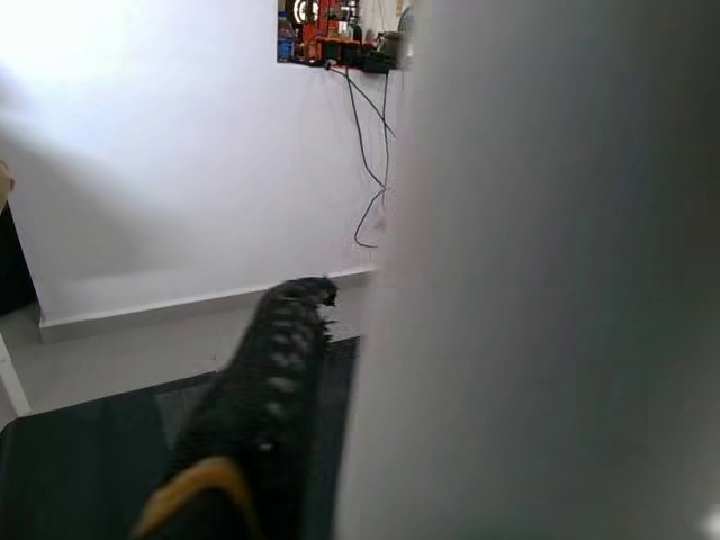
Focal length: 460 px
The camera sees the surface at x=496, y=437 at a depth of 2.0 inches.
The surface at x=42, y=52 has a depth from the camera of 36.7 inches.
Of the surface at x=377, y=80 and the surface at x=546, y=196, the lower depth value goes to the surface at x=546, y=196.
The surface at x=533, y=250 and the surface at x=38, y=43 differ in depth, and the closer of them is the surface at x=533, y=250.
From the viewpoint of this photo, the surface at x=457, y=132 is 2.5 inches away.
